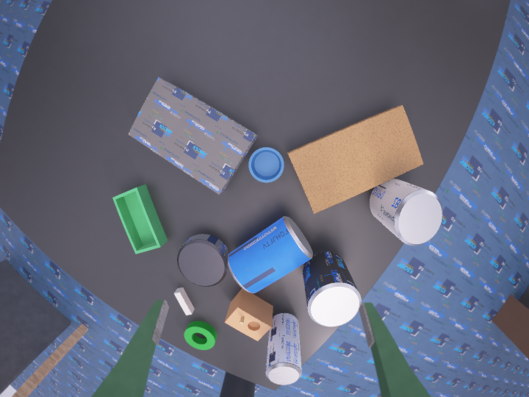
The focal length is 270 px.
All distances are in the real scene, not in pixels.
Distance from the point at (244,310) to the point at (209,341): 144 mm
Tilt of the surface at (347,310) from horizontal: 0°
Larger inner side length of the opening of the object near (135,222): 95 mm
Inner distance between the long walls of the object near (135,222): 45 mm
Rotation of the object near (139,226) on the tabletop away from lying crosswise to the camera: 72°
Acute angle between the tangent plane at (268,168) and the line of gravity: 90°
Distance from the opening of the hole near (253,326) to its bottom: 9 mm
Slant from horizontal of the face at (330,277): 90°
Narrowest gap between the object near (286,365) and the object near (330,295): 67 mm
